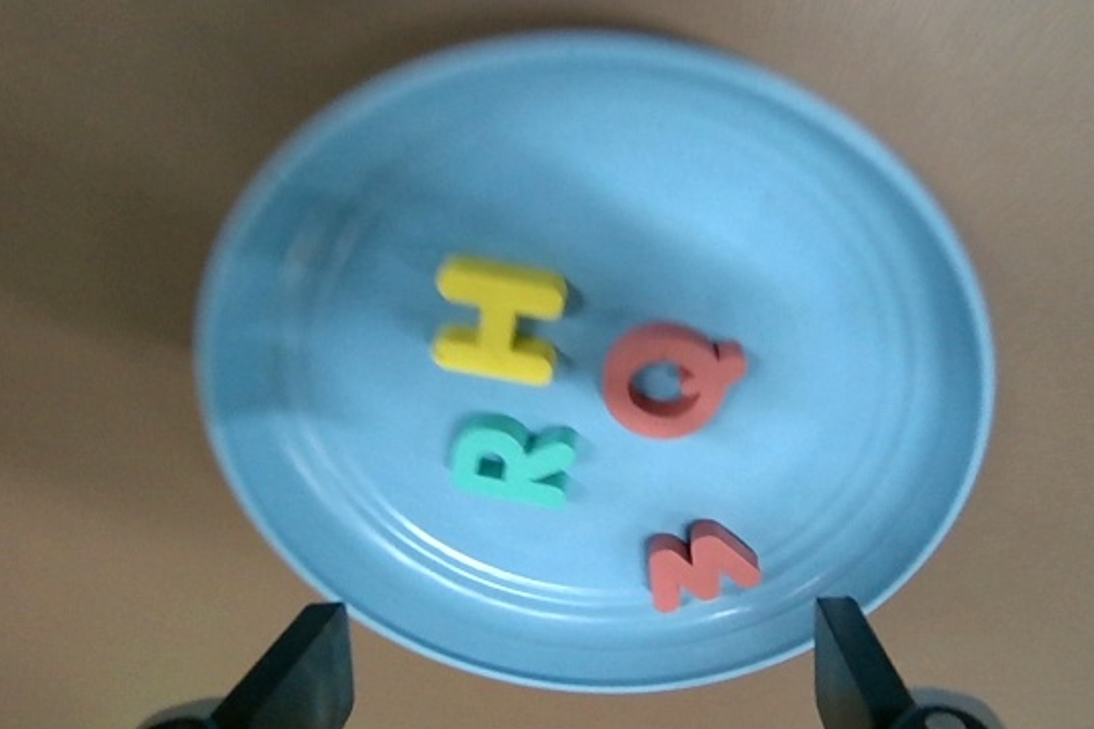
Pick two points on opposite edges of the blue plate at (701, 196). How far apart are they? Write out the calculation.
True span: about 18.9 cm
Edges: (198, 362), (993, 362)
Span in the image = 993 - 198 = 795 px
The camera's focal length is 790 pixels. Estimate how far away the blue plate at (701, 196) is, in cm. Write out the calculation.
Distance = focal length * true span / span in the image = 790 * 18.9 / 795 = 18.8 cm
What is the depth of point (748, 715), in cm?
29.2
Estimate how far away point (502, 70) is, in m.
0.157
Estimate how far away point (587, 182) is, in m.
0.186
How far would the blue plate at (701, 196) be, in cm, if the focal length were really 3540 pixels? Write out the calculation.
Distance = focal length * true span / span in the image = 3540 * 18.9 / 795 = 84.2 cm
